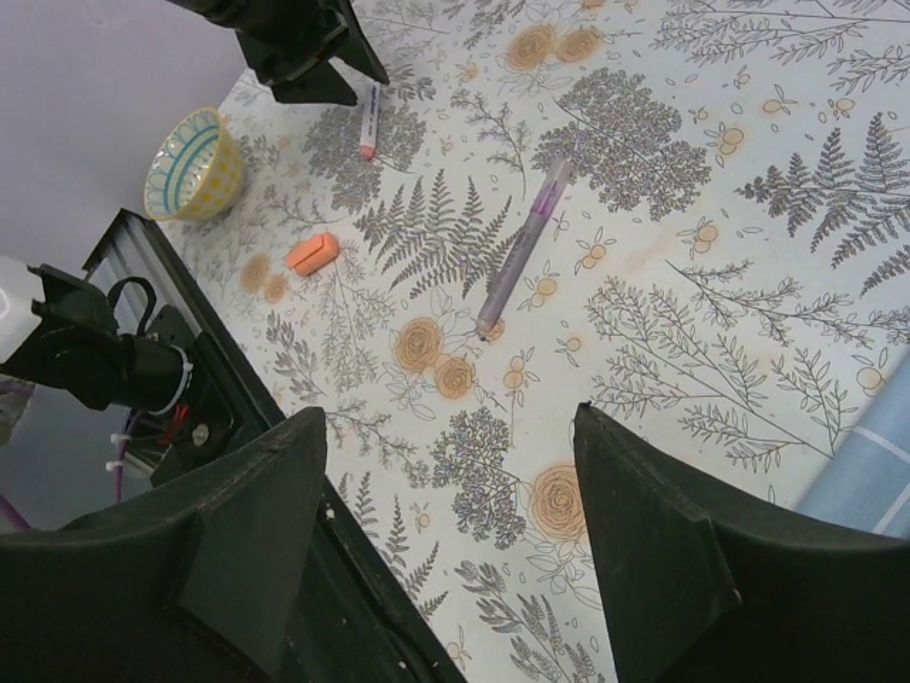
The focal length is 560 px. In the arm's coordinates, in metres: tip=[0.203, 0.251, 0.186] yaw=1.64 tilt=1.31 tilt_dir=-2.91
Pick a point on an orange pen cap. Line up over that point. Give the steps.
Orange pen cap: at (314, 252)
Going straight down, the gripper lands at: (630, 496)
Offset right in the picture ≈ -0.224 m
Offset up in the picture ≈ 0.204 m
Picture right, in the arm's axes = (cos(yaw), sin(yaw)) = (cos(1.64), sin(1.64)) = (-0.069, 0.998)
Picture up, in the arm's axes = (-sin(yaw), cos(yaw)) = (-0.998, -0.069)
Move = offset right × picture right + offset up × picture up = -0.224 × (-0.069, 0.998) + 0.204 × (-0.998, -0.069) = (-0.188, -0.238) m
New position = tip + move = (0.203, 0.251) + (-0.188, -0.238) = (0.015, 0.013) m
Length of the move = √((-0.188)² + (-0.238)²) = 0.303 m
Already lined up (within 0.02 m)? 0.303 ≥ 0.02, so no
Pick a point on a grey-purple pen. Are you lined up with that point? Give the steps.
Grey-purple pen: at (560, 170)
Going straight down, the gripper lands at: (630, 496)
Offset right in the picture ≈ -0.019 m
Offset up in the picture ≈ 0.208 m
Picture right, in the arm's axes = (cos(yaw), sin(yaw)) = (cos(1.64), sin(1.64)) = (-0.069, 0.998)
Picture up, in the arm's axes = (-sin(yaw), cos(yaw)) = (-0.998, -0.069)
Move = offset right × picture right + offset up × picture up = -0.019 × (-0.069, 0.998) + 0.208 × (-0.998, -0.069) = (-0.206, -0.033) m
New position = tip + move = (0.203, 0.251) + (-0.206, -0.033) = (-0.003, 0.218) m
Length of the move = √((-0.206)² + (-0.033)²) = 0.209 m
Lined up (within 0.02 m)? 0.209 ≥ 0.02, so no
